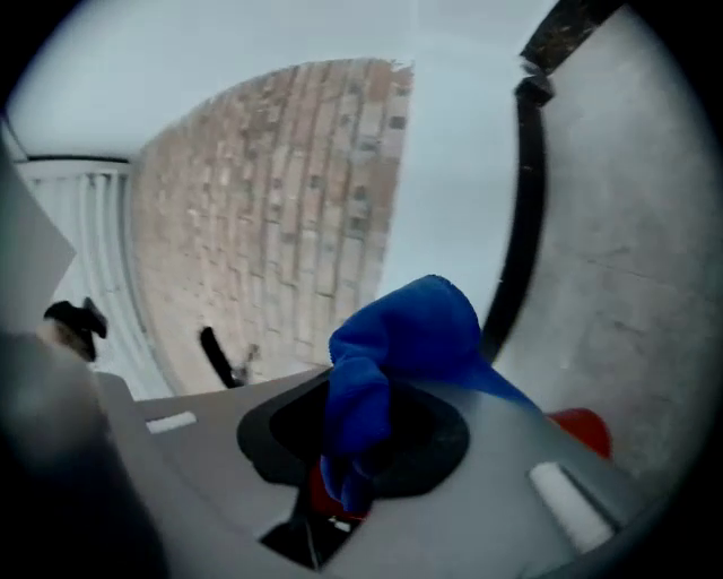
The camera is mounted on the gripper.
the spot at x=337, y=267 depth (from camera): 16.7 inches
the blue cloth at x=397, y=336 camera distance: 3.9 inches
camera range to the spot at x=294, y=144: 14.0 inches
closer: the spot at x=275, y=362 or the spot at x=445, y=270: the spot at x=445, y=270
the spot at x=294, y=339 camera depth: 20.5 inches
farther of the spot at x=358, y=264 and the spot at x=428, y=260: the spot at x=358, y=264
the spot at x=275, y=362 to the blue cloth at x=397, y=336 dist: 25.4 inches
